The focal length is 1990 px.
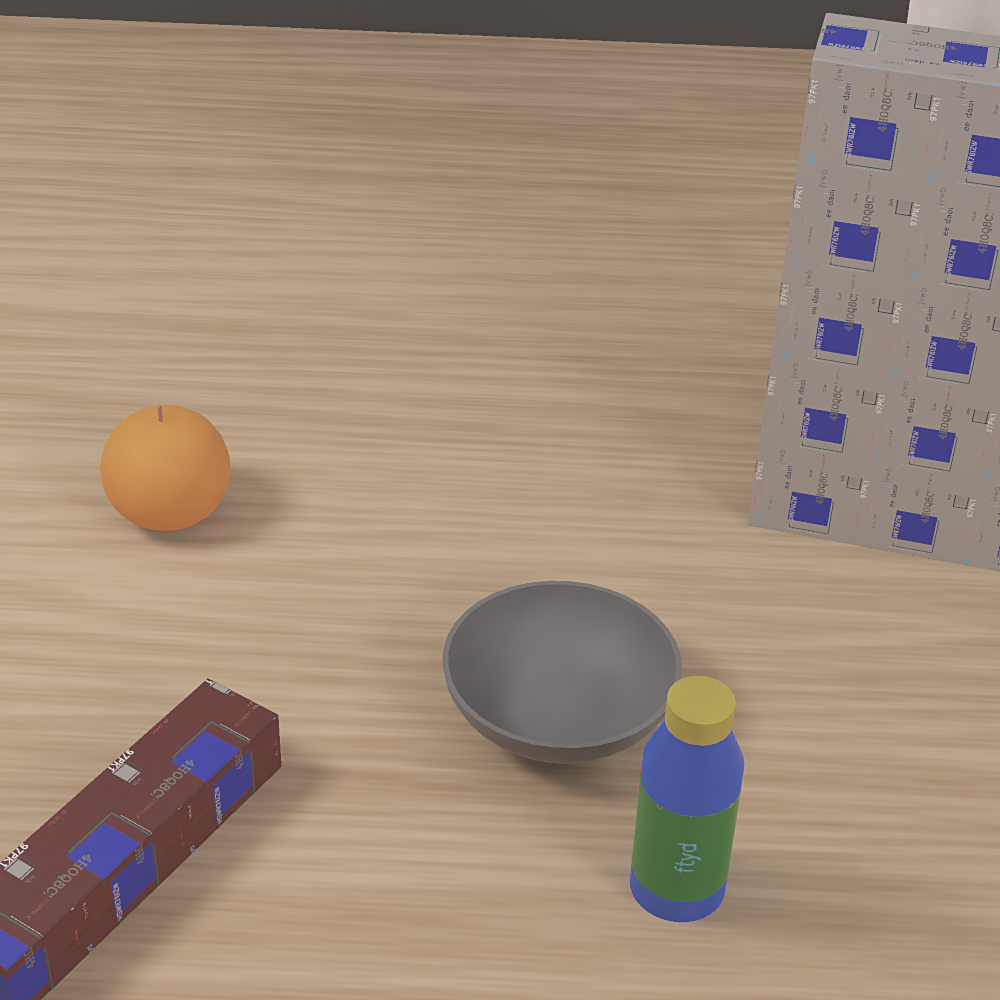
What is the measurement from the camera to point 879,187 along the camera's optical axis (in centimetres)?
100.6

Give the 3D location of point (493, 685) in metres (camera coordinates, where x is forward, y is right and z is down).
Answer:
(1.045, -0.003, 0.097)

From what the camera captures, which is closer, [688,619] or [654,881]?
[654,881]

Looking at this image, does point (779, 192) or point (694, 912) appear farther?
point (779, 192)

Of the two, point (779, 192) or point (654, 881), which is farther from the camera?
point (779, 192)

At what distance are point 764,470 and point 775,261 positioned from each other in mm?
295

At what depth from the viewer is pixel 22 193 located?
1.43 m

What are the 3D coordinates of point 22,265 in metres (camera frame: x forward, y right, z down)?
(1.354, -0.325, -0.159)

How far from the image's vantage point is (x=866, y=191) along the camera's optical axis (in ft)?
3.31

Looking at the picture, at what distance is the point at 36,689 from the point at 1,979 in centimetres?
21.0

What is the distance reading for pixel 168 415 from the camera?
1.12 metres

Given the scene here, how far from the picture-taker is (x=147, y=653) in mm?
1065

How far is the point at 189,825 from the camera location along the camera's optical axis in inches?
37.21

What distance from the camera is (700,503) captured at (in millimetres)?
1176

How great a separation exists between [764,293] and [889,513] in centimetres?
27.1

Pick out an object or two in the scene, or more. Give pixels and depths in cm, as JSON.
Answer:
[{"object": "bowl", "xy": [561, 670], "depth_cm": 105.8}]

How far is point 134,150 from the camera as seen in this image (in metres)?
1.48

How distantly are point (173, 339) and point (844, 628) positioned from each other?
18.87 inches
